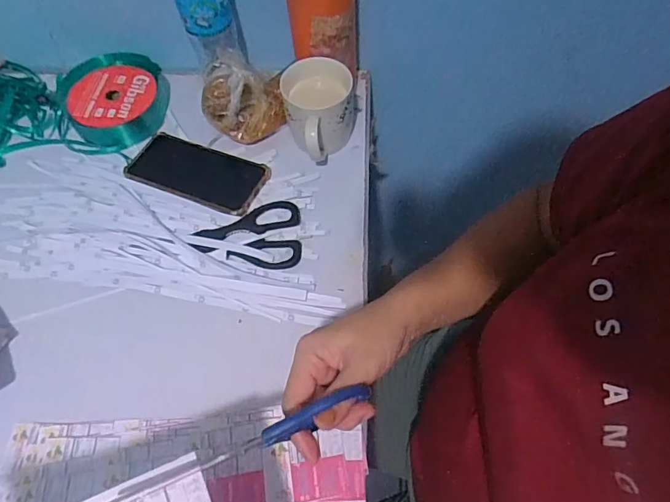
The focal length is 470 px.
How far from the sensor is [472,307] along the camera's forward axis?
40.9cm

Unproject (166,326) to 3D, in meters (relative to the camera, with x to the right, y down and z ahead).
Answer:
(-0.178, 0.080, 0.499)

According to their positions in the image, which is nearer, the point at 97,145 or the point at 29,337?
the point at 29,337

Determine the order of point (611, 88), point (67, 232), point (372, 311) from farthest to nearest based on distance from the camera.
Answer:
point (611, 88), point (67, 232), point (372, 311)

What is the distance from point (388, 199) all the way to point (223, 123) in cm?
44.3

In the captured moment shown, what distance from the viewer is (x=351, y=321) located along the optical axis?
354 millimetres

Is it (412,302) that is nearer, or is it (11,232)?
(412,302)

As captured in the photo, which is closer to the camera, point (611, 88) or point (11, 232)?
point (11, 232)

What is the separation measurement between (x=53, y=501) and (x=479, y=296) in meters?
0.410

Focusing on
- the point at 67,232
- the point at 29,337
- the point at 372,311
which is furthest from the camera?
the point at 67,232

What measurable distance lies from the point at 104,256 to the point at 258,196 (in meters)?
0.186

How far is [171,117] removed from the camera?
2.106 ft

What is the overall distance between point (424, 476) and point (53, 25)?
2.463ft

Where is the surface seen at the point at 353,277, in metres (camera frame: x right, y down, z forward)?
(0.020, 0.029, 0.516)

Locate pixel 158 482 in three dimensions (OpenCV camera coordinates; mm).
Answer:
(-104, 137, 279)

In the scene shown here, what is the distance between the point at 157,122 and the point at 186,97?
65mm

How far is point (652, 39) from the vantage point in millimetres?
625

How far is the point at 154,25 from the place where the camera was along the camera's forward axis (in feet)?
2.134

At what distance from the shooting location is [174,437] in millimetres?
437

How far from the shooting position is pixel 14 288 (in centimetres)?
52.1

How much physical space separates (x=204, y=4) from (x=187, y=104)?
0.154 meters

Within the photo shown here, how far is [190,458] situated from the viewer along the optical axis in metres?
0.290

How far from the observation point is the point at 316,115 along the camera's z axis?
0.531 metres
